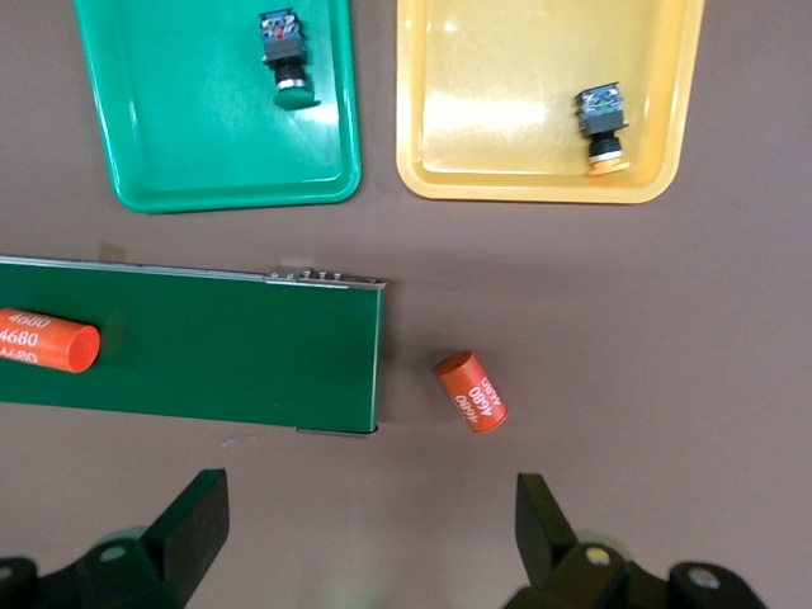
In the left-right direction, the yellow tray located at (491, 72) is displaced from the claw by 93 mm to the right.
The orange cylinder located at (34, 339) sits 448 mm from the gripper's fingertips.
Along where the gripper points, the separation between its tips and the yellow tray is 334 mm.
In the gripper's frame, the yellow tray sits relative to its pointing line, up or down, at 247 mm up.
